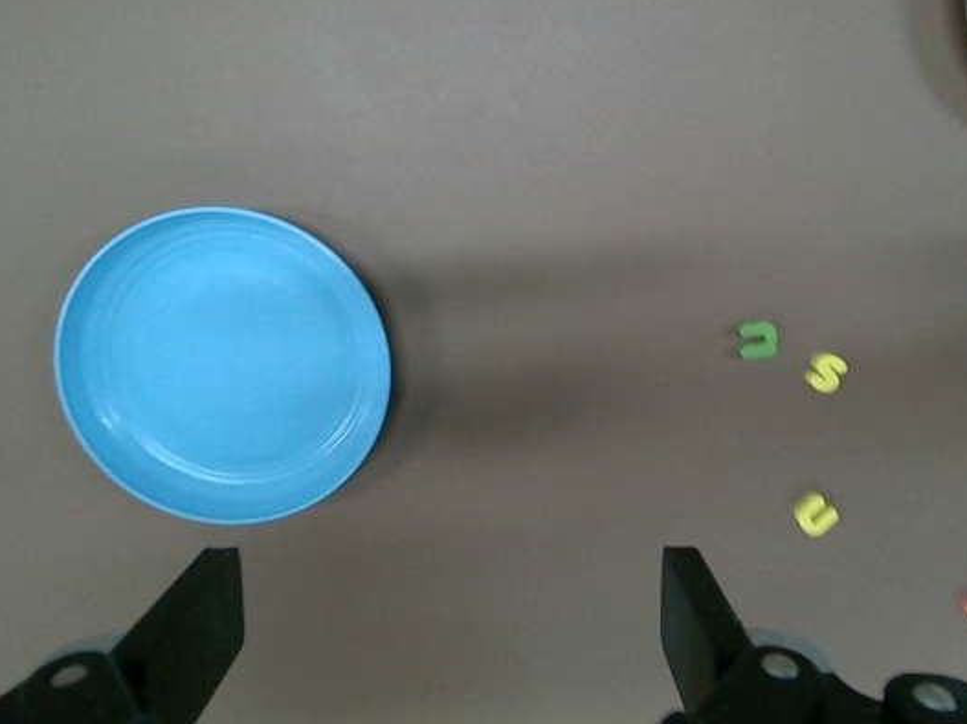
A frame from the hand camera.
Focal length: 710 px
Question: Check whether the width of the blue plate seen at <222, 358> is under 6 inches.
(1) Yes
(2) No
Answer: 2

